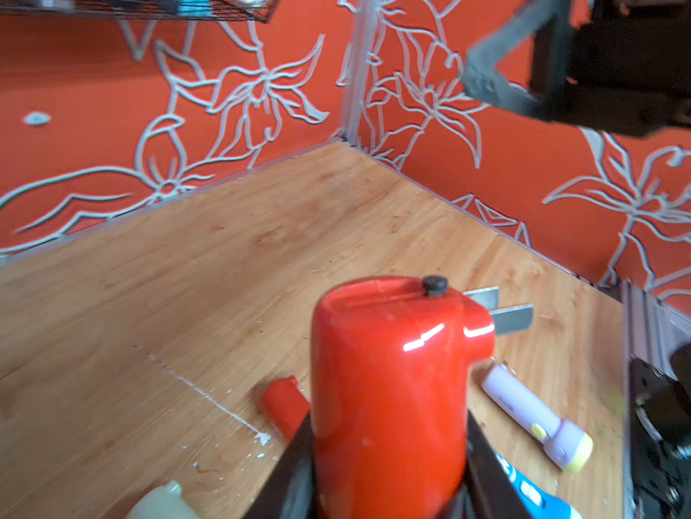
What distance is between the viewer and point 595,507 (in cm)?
31.2

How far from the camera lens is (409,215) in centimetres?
63.1

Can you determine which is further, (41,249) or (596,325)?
(596,325)

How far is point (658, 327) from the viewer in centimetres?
51.4

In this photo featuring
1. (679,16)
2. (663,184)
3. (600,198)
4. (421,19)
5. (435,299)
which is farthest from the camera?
(421,19)

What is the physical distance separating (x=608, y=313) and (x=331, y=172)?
0.602 metres

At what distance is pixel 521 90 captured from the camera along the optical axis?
0.154 meters

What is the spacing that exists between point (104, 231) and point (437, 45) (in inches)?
26.32

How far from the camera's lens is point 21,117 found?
14.94 inches

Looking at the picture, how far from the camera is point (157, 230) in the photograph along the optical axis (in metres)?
0.506

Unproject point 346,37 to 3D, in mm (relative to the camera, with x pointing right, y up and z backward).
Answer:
(6, 460, -685)

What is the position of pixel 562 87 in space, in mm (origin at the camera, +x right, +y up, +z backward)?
(125, 92, -161)

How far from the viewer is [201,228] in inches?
20.50

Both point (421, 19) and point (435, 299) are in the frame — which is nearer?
point (435, 299)

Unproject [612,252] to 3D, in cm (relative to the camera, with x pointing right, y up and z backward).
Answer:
(56.5, 1.3, -59.2)

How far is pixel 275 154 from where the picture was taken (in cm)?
68.7

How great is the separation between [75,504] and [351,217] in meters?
0.457

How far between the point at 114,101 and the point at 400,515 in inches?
20.59

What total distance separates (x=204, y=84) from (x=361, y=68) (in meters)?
0.397

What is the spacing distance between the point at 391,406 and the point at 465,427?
0.076 ft

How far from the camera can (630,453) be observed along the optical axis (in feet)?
1.162

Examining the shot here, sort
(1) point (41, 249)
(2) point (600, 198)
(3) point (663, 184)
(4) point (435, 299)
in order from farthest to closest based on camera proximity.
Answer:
(2) point (600, 198) > (3) point (663, 184) > (1) point (41, 249) > (4) point (435, 299)

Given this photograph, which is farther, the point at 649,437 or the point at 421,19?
the point at 421,19
